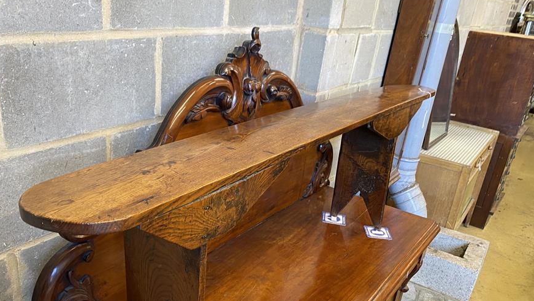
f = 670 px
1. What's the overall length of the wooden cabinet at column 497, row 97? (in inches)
It comes to about 43.2 in.
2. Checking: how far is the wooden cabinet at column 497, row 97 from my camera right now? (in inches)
149.2 in or so.
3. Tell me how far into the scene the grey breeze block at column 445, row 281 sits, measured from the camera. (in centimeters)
Roughly 280.9 cm.
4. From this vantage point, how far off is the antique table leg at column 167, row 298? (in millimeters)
It's about 1240 mm away.
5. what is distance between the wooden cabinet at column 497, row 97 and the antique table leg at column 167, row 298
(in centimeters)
Looks like 308.5 cm.
